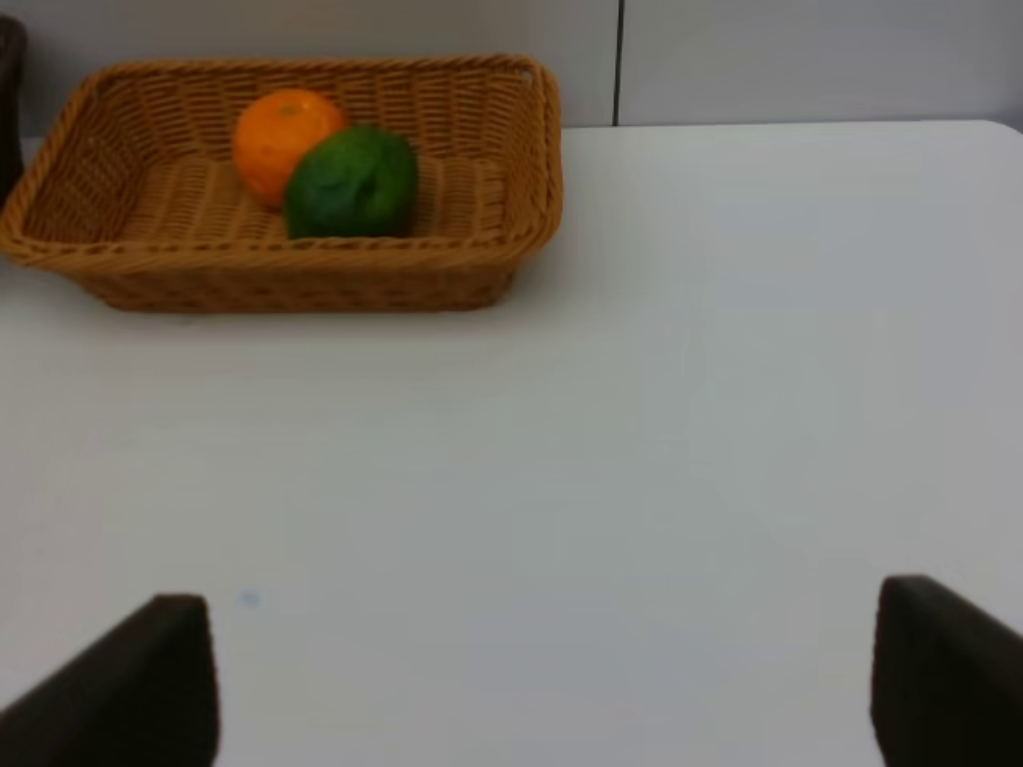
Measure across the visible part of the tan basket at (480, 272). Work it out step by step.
Actual size ≈ 29.9 cm
Opposite edges: (14, 190), (562, 181)
Size in the image = √((562 - 14)² + (190 - 181)²) = 548 px
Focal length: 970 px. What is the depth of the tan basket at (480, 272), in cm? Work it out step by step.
Depth = focal length · actual size / size in the image = 970 · 29.9 / 548 = 52.9 cm
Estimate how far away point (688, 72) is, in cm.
65.0
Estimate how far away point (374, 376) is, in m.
0.521
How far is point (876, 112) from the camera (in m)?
0.671
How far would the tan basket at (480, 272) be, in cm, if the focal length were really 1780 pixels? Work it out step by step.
Depth = focal length · actual size / size in the image = 1780 · 29.9 / 548 = 97.1 cm
